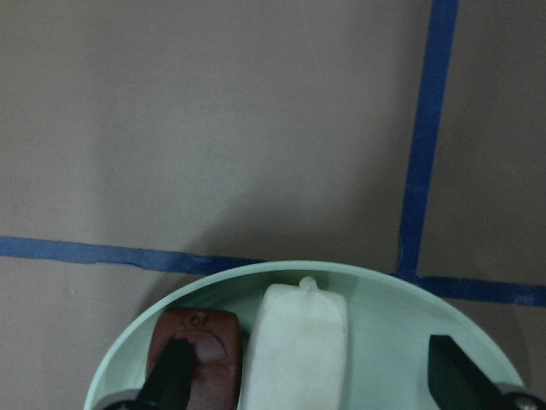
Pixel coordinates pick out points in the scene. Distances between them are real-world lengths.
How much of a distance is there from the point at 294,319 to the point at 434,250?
0.07 m

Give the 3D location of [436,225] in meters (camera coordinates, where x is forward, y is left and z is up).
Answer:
(0.169, -0.069, -0.008)

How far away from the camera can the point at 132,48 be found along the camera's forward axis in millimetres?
162

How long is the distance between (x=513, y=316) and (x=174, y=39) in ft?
0.62

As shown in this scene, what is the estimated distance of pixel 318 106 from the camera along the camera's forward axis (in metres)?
0.16

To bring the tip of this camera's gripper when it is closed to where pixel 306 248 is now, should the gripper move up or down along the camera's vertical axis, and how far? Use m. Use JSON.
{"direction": "up", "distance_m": 0.039}

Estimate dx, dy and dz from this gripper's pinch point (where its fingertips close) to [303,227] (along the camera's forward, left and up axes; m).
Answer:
(0.014, 0.000, 0.048)

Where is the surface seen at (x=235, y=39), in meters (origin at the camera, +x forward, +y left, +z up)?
(0.158, 0.016, 0.067)

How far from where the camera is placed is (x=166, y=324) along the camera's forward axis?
0.487ft

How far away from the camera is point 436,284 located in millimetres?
176

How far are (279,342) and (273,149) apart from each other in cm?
7.7

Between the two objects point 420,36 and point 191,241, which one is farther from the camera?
point 191,241

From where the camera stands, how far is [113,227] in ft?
0.59

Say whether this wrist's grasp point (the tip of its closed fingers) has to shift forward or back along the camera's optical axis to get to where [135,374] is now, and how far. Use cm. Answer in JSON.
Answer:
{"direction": "forward", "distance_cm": 2.1}

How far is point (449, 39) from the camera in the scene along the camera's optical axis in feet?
0.50

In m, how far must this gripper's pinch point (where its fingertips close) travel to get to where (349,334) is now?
0.03

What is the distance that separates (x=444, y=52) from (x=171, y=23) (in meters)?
0.11

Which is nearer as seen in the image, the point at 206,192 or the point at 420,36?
the point at 420,36

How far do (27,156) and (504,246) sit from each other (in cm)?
21.2

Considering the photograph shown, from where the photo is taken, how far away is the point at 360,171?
167 millimetres

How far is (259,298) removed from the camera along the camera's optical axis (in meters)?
0.17

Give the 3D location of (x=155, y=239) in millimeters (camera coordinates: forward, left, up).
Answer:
(180, 54, -15)

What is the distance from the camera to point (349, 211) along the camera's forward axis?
17.1cm

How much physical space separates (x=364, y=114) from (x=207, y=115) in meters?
0.07
